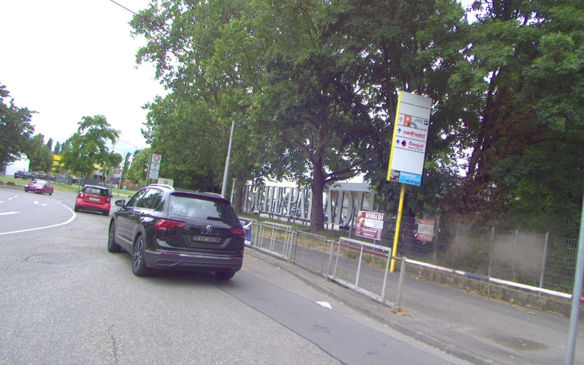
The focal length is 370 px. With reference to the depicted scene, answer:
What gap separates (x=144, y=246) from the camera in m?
6.35

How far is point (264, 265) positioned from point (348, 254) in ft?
11.4

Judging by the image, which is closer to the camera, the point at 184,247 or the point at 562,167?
the point at 184,247

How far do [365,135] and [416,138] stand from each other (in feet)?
12.2

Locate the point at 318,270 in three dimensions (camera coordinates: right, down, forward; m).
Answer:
(0.74, 2.32, 9.99)

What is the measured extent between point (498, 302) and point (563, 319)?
1.31 meters

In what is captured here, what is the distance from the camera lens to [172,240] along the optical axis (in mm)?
5975

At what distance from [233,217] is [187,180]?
34.1 metres

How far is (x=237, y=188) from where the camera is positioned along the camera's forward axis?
30857mm

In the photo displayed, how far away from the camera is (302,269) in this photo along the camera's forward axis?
32.6 feet

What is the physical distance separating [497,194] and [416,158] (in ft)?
10.8

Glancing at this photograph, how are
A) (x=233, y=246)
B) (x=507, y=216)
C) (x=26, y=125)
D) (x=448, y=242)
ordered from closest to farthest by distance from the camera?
(x=233, y=246) < (x=448, y=242) < (x=507, y=216) < (x=26, y=125)

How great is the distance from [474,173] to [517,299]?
4.81 meters

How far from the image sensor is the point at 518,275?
9.17m

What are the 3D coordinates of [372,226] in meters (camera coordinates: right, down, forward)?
(2.70, 1.42, 12.23)

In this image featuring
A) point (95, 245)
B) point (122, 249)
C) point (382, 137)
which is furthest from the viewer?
point (382, 137)

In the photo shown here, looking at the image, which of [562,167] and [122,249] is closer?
[122,249]

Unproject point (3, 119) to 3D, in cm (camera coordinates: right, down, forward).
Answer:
(-3360, -699, 4564)

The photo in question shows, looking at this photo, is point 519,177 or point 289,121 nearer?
point 519,177

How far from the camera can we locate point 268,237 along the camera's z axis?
56.6 ft

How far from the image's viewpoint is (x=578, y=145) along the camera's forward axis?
1052cm

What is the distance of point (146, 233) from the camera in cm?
643

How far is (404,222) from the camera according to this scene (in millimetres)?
13427
